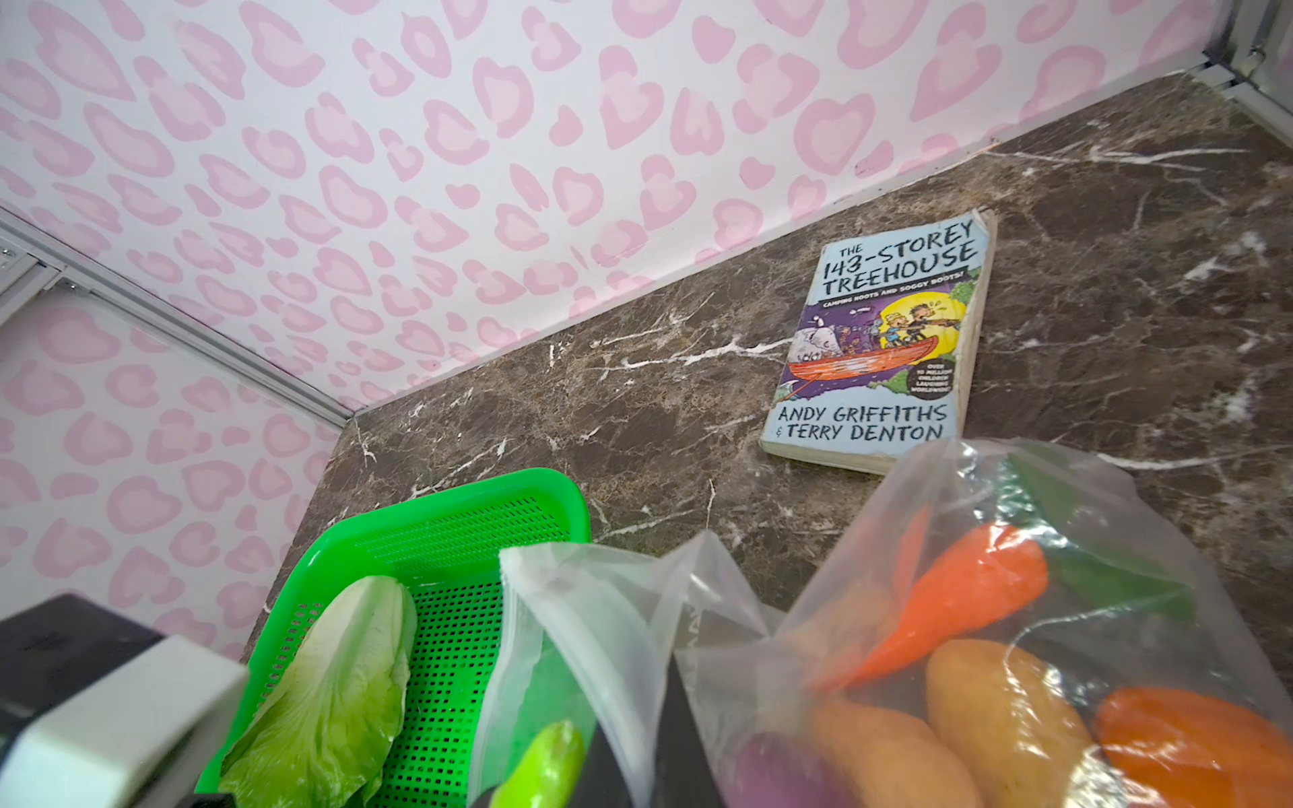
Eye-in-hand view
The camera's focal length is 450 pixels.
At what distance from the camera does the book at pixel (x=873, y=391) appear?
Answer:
32.3 cm.
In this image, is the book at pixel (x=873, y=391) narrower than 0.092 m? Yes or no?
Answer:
No.
